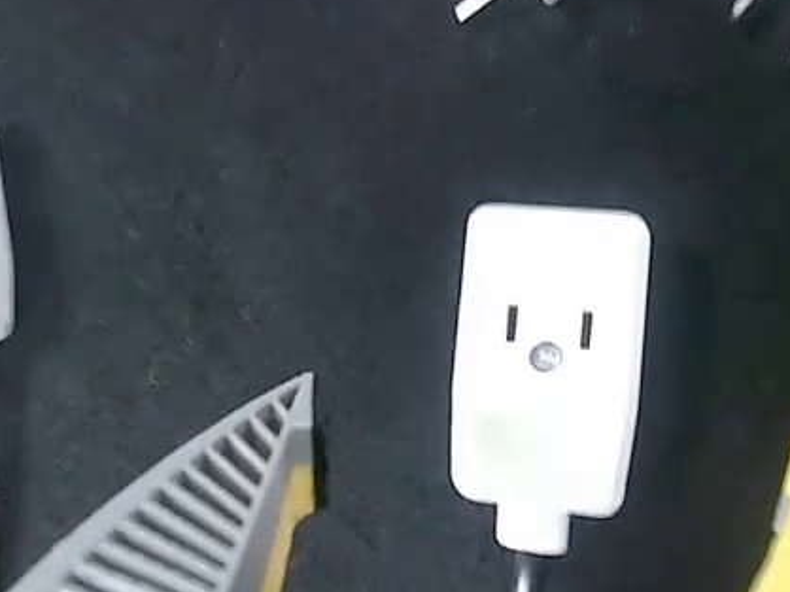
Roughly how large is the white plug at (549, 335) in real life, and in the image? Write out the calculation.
Real size ≈ 5.9 cm
Edge pixels: (531, 553), (560, 208)
Apparent size = √((560 − 531)² + (553 − 208)²) = 346 px
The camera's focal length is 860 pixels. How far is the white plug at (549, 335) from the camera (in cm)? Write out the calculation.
Distance from the camera = focal length × real size / apparent size = 860 × 5.9 / 346 = 14.7 cm
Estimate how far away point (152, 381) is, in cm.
18.0
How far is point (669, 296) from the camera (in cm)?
15.8
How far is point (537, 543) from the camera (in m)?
0.146
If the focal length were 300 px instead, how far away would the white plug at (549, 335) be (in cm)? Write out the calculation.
Distance from the camera = focal length × real size / apparent size = 300 × 5.9 / 346 = 5.1 cm
